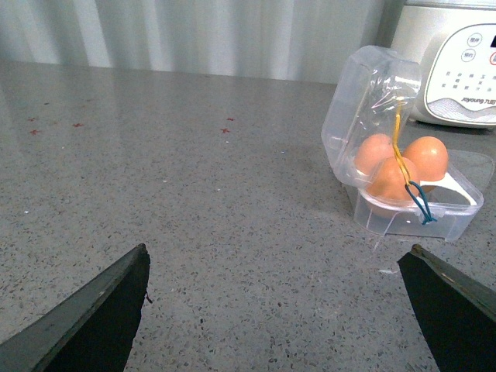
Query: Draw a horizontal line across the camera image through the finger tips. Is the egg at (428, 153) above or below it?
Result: above
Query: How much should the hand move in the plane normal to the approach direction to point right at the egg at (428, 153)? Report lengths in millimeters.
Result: right 158 / down 42
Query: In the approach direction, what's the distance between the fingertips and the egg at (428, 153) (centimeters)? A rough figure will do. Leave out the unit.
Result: 18
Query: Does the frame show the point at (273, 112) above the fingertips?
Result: yes
